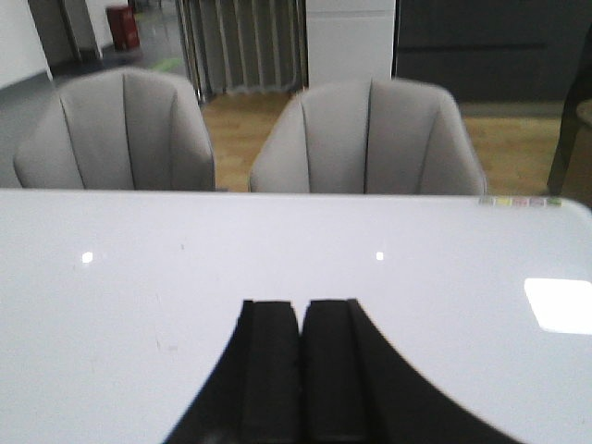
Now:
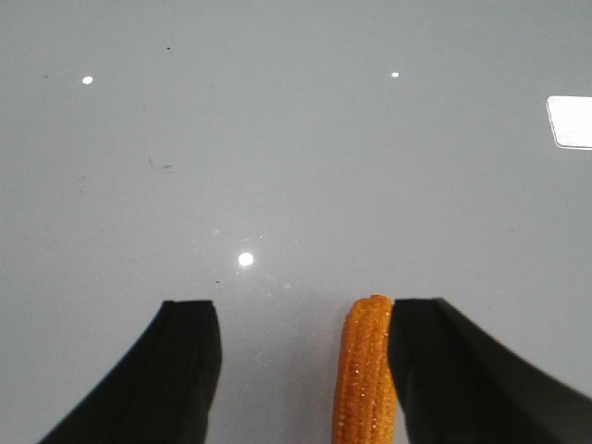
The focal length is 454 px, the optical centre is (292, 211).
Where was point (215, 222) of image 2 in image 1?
hidden
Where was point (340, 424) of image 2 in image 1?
out of view
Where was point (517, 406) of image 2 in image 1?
on the gripper
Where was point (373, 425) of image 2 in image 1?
out of view
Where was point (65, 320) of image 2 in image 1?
out of view
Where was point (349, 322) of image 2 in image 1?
out of view
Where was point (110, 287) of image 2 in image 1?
out of view
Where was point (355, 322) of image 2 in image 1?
out of view
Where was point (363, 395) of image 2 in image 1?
out of view
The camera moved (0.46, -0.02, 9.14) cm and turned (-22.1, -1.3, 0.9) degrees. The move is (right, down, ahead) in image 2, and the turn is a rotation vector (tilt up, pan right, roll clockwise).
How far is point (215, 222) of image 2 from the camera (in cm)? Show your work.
In image 1: hidden, so can't triangulate
Depth by eye ≈ 44.9 cm
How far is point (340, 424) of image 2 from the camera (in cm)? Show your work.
In image 1: out of view, so can't triangulate
Depth by eye ≈ 29.0 cm
